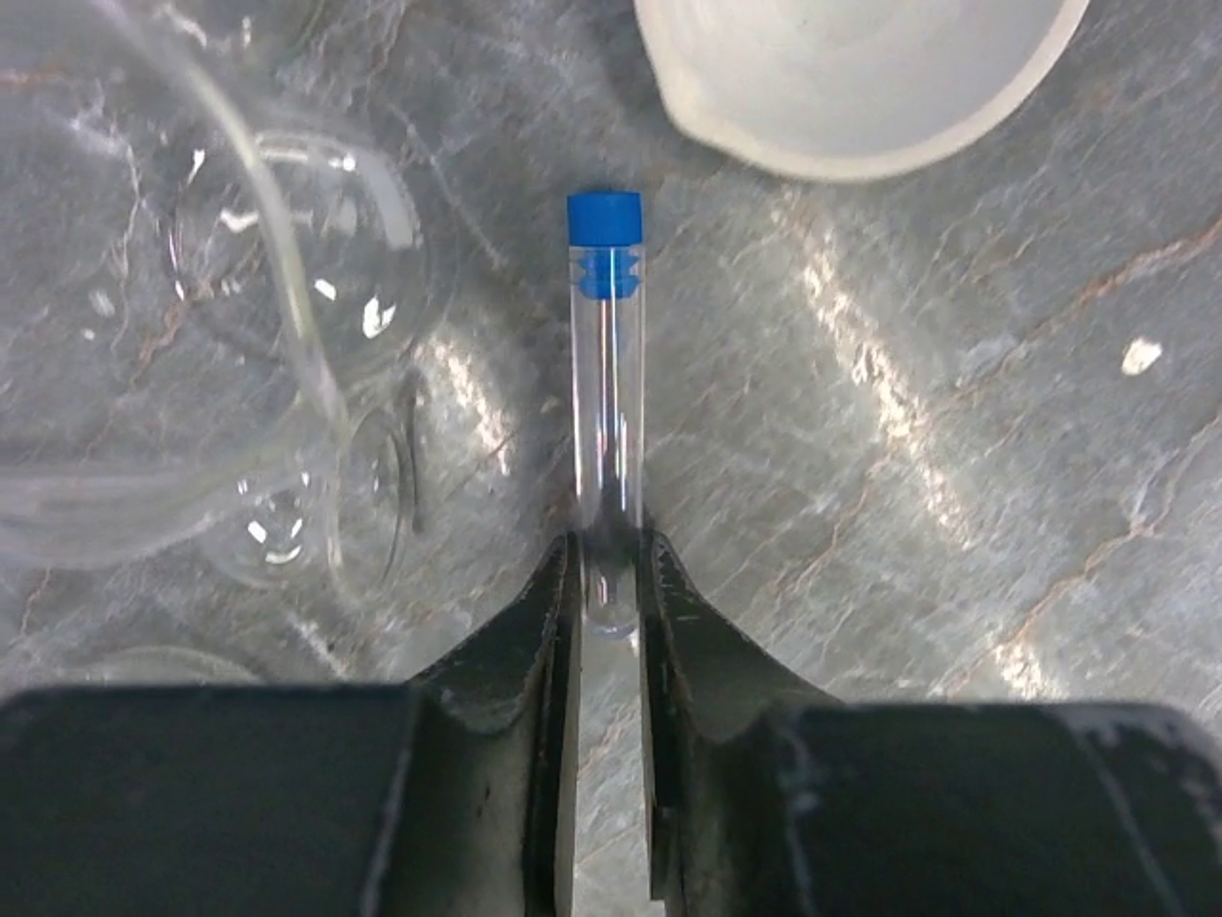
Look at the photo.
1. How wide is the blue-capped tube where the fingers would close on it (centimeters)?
1.3
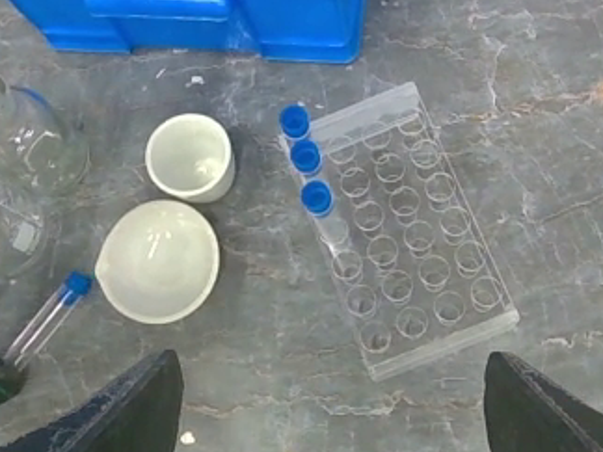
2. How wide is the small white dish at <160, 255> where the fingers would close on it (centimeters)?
6.4
